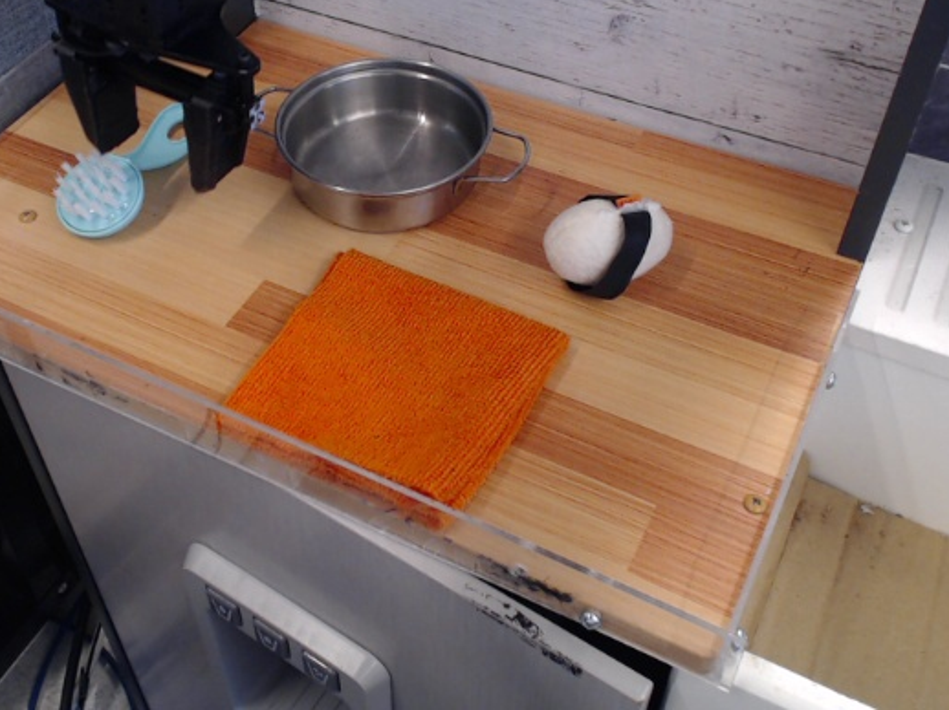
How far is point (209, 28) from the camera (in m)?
0.447
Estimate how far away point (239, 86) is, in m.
0.436
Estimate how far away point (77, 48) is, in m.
0.459
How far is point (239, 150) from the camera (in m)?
0.477
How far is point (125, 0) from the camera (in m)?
0.426
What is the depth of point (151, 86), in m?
0.459
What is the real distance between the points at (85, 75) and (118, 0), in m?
0.047
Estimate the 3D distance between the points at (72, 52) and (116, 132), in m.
0.048
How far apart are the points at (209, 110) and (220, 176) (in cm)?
4.8
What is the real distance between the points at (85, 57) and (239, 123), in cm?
7.3
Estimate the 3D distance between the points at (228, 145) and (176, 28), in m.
0.057
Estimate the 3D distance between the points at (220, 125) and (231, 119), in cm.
0.5
